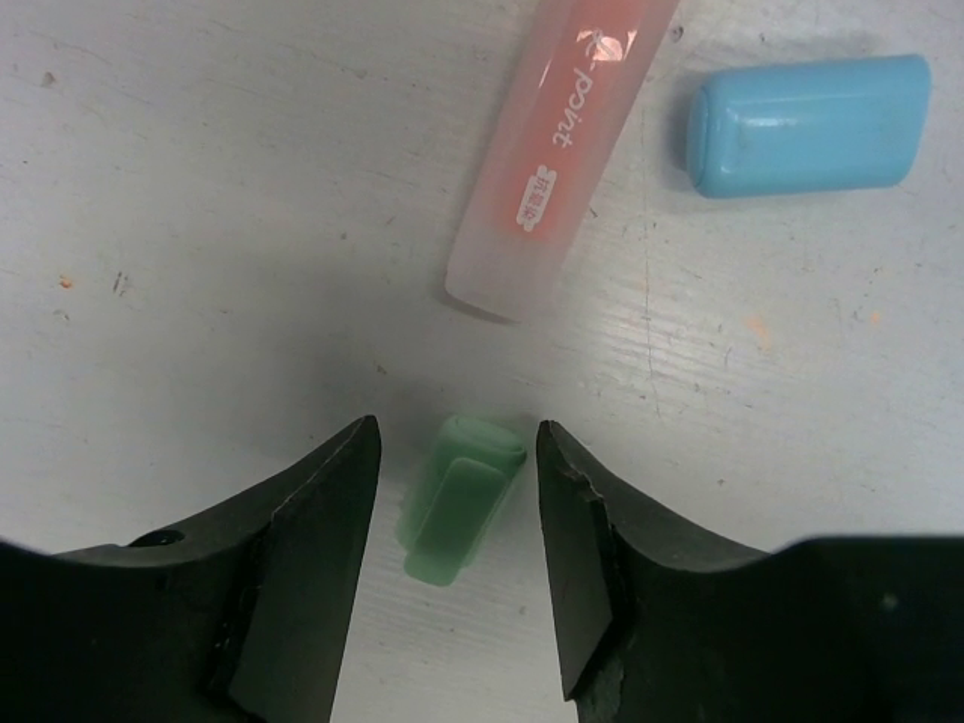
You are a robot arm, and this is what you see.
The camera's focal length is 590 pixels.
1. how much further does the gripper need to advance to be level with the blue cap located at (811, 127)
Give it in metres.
Looks like 0.022 metres.
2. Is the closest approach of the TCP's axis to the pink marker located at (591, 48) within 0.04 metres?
no
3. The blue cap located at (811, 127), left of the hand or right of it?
Confirmed: right.
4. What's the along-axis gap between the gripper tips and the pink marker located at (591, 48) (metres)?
Approx. 0.032 metres.
